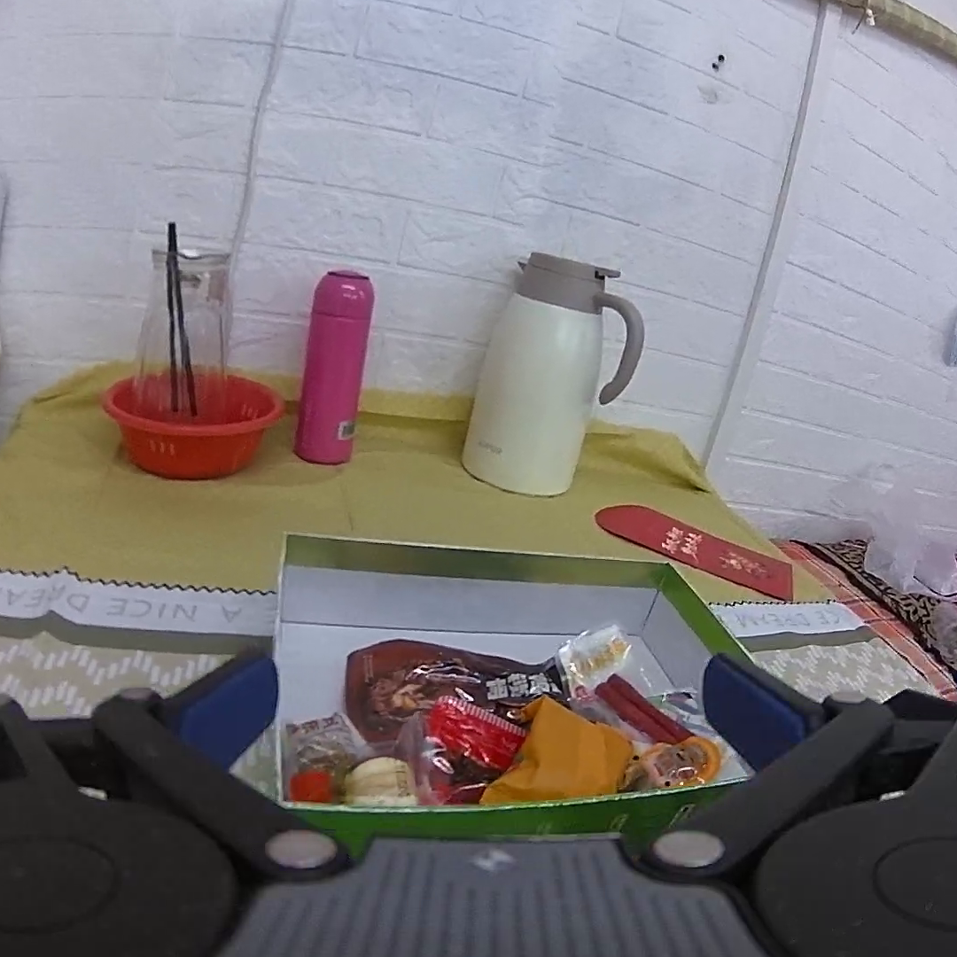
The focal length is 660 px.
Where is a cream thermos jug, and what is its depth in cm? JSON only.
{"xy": [540, 377], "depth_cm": 69.1}
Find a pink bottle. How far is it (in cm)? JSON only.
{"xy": [334, 369], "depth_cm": 65.0}
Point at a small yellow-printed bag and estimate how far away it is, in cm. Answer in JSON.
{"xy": [598, 652], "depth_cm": 40.7}
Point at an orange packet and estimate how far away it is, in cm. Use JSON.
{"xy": [567, 750], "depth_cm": 30.7}
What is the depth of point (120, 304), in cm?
62.7
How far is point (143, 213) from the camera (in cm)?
59.3
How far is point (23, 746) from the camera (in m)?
0.07
